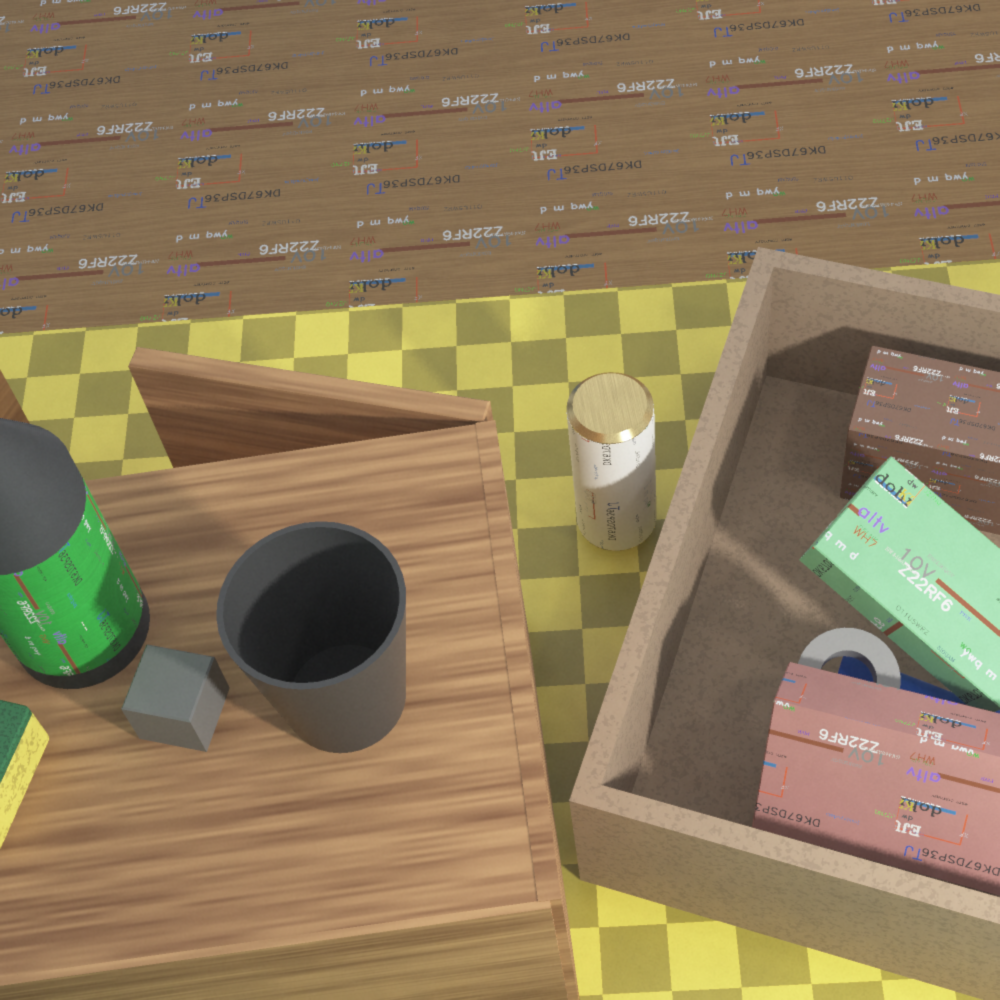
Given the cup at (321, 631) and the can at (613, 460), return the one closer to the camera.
the cup
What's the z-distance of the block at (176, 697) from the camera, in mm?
roughly 821 mm
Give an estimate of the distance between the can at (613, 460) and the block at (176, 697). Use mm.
roughly 346 mm
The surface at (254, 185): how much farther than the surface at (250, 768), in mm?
roughly 1450 mm
